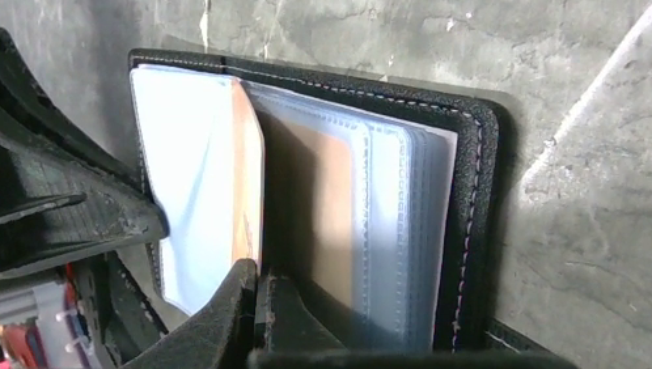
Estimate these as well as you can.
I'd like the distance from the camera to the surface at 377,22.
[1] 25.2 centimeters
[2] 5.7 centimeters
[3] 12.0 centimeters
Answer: 3
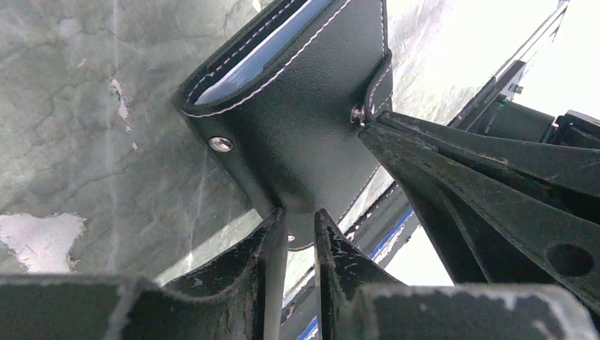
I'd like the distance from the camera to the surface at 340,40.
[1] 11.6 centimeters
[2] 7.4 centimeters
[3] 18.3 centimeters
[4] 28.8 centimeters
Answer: 1
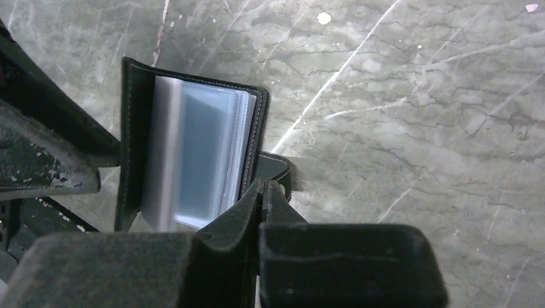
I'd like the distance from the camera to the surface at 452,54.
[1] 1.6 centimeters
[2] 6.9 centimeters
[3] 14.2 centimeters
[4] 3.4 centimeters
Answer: 3
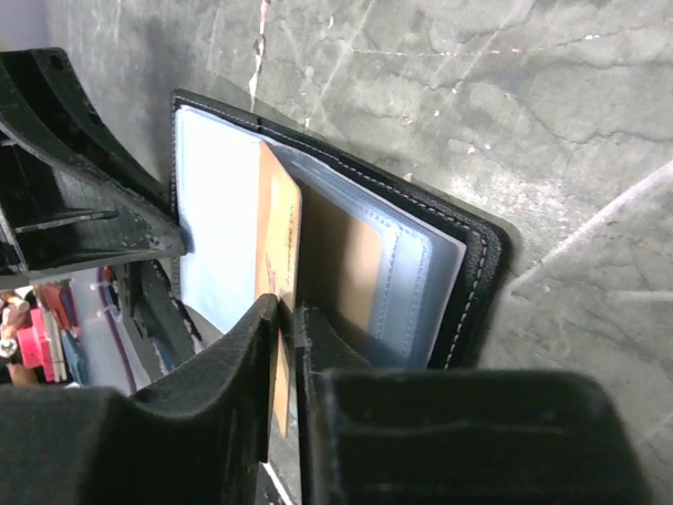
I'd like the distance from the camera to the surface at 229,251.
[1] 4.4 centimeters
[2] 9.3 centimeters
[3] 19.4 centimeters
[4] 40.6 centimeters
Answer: 3
